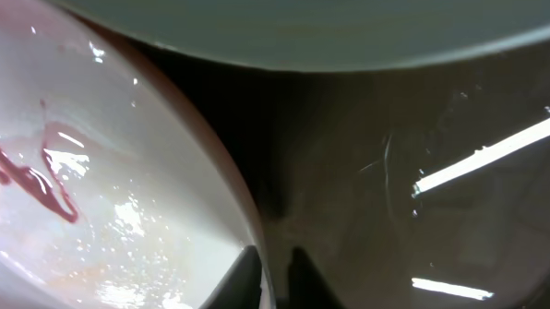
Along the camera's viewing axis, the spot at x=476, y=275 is 10.5 cm out.
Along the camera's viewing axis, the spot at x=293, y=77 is 8.0 cm out.
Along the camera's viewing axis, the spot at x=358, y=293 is 12.5 cm out.
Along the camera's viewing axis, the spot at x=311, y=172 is 9.6 cm out.
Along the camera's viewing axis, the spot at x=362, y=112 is 8.1 cm out.
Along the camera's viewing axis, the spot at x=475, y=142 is 7.8 cm out.
